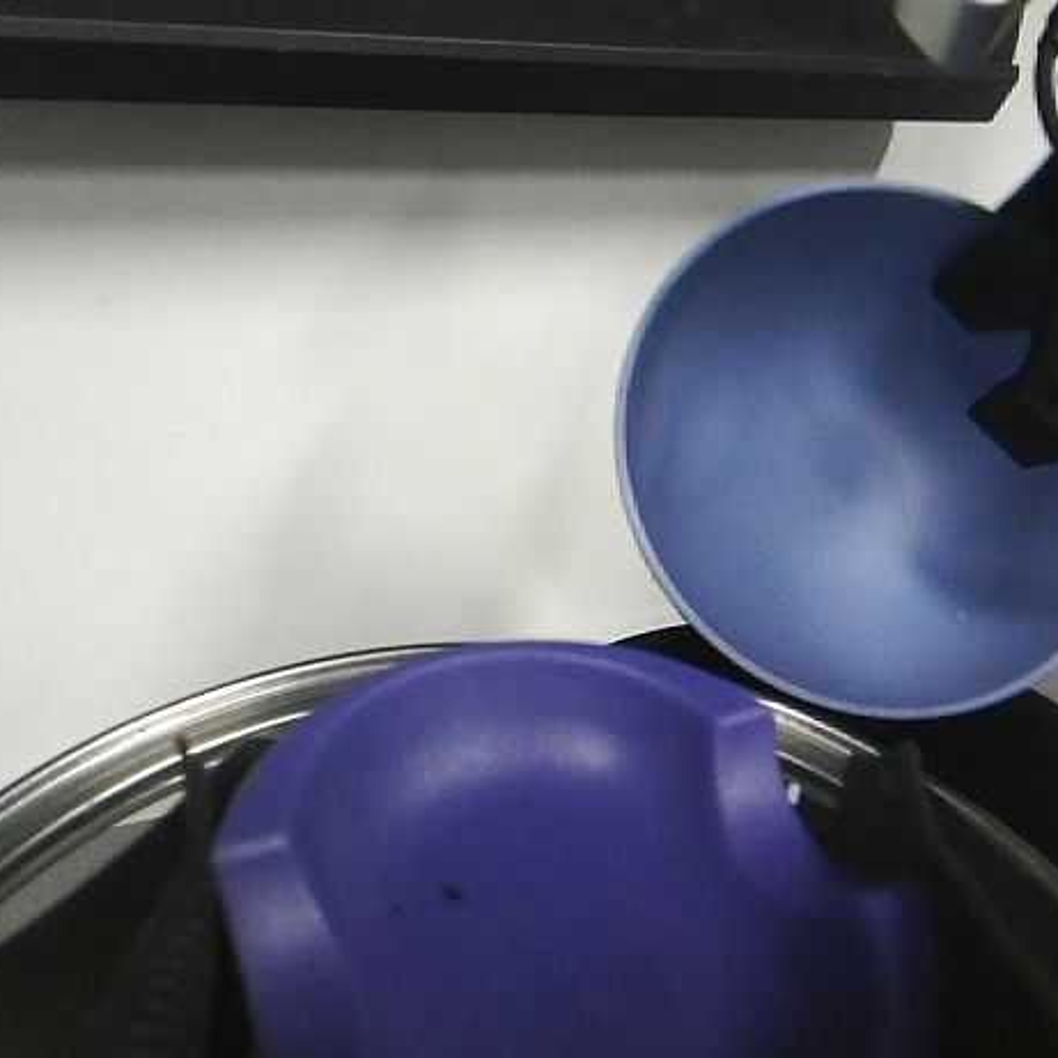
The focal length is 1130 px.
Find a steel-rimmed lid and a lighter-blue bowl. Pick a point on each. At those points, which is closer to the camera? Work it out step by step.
Steel-rimmed lid: pixel (19, 792), depth: about 17.7 cm
Lighter-blue bowl: pixel (850, 460), depth: about 35.3 cm
Comparison: 17.7 < 35.3
Closer to the camera: steel-rimmed lid
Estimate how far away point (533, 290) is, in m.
0.500
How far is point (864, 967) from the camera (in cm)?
8.8
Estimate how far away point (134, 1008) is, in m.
0.069
